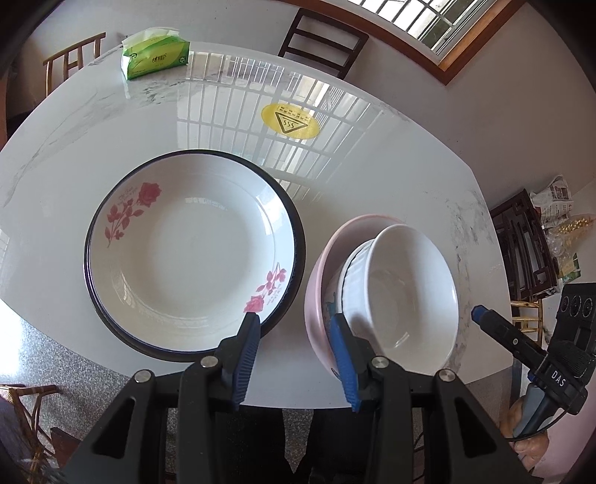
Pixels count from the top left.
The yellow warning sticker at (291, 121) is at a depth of 12.5 in.
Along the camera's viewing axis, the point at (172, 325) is 5.9 in out.
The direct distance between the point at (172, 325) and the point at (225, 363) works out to 3.9 in.
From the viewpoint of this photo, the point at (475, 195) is 20.9 in away.
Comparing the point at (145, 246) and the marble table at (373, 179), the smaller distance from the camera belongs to the point at (145, 246).
